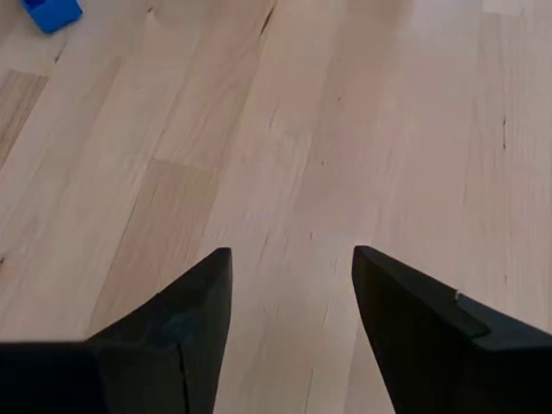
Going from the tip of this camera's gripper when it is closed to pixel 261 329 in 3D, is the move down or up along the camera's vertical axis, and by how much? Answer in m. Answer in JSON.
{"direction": "down", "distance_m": 0.046}

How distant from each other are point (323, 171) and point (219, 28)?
13.2 cm

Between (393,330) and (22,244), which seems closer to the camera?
(393,330)

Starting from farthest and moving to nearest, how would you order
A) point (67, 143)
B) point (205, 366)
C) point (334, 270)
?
point (67, 143)
point (334, 270)
point (205, 366)

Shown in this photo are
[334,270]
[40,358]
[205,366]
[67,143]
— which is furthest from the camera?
[67,143]

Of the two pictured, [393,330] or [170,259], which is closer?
[393,330]

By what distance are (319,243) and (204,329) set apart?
14.9 centimetres

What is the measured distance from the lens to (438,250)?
213 mm

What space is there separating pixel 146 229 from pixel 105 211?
0.095 ft

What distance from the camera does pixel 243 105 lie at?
244mm

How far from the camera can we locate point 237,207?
0.22m

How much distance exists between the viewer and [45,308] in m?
0.20

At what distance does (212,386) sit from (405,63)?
242mm

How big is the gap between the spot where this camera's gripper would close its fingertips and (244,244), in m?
0.11

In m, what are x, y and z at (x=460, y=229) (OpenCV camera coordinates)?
(0.104, 0.013, 0.217)

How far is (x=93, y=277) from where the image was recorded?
20.6 centimetres

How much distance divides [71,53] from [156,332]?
0.27 metres

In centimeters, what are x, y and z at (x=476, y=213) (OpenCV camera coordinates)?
(11.4, 0.4, 22.0)

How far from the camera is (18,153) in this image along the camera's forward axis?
23.2 centimetres

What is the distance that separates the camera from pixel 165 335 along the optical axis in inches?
2.30

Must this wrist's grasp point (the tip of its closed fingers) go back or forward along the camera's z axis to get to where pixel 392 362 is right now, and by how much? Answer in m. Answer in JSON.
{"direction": "back", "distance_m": 0.024}

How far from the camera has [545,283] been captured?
0.21 metres

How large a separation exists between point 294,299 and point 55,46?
0.24 m

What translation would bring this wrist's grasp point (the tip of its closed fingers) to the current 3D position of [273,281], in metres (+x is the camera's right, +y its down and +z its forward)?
(-0.006, 0.022, 0.097)

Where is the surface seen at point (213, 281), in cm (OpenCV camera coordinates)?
(-1.4, 1.6, 8.0)

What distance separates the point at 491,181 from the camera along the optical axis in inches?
8.94

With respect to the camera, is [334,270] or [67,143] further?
[67,143]
